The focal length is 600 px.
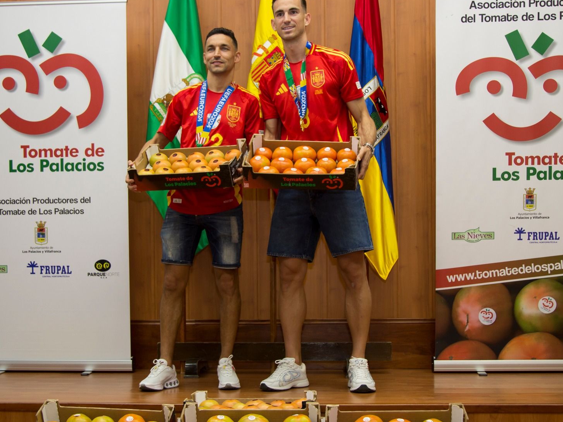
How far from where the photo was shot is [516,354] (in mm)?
3052

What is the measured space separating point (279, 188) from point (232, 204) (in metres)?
0.38

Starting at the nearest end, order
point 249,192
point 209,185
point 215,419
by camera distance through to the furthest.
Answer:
point 215,419 → point 209,185 → point 249,192

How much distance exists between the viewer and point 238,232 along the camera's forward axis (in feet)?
9.23

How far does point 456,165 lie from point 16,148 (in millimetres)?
2391

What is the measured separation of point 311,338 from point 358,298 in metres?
0.81

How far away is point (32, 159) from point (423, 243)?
226cm

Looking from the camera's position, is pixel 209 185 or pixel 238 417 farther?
pixel 209 185

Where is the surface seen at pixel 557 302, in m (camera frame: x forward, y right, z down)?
(3.06, 1.41, 0.47)

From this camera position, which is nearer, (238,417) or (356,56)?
(238,417)

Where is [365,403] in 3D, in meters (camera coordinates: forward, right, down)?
(2.44, 0.35, 0.79)

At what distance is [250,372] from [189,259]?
0.80m

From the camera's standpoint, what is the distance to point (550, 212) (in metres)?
3.10

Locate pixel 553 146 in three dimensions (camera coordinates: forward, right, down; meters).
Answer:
(3.11, 1.41, -0.33)

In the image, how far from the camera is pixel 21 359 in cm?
321

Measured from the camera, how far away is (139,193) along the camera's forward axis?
3.55 meters

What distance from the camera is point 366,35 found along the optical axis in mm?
3319

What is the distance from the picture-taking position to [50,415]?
2.19 metres

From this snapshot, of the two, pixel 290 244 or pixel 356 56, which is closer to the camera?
pixel 290 244

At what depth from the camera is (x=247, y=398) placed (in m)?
2.45

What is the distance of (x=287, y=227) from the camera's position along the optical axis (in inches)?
106

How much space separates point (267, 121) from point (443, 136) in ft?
3.21

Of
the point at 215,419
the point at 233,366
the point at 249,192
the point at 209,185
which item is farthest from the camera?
the point at 249,192
